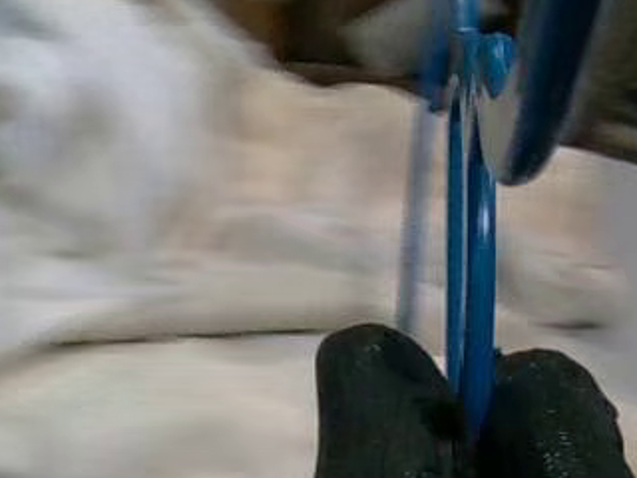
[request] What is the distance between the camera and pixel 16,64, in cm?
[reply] It's 33.0 cm away.
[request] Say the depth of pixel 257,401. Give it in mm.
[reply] 287 mm or so.
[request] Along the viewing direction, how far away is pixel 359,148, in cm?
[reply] 48.9 cm from the camera.
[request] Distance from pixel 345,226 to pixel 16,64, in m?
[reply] Around 0.168 m.
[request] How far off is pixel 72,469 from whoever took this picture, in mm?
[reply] Close to 242 mm.
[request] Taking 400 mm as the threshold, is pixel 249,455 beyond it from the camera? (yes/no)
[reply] No
